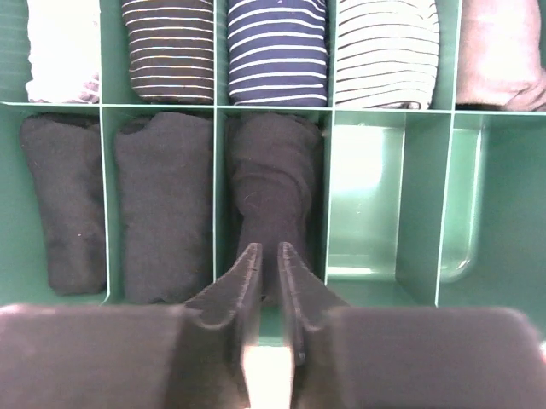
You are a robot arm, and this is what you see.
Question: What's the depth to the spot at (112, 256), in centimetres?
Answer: 18.1

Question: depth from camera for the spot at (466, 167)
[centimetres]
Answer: 23.4

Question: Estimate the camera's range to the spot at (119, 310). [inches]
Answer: 1.4

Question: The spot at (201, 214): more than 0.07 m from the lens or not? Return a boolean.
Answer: true

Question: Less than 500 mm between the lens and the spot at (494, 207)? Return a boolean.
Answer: true

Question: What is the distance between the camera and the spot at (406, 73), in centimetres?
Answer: 17.1

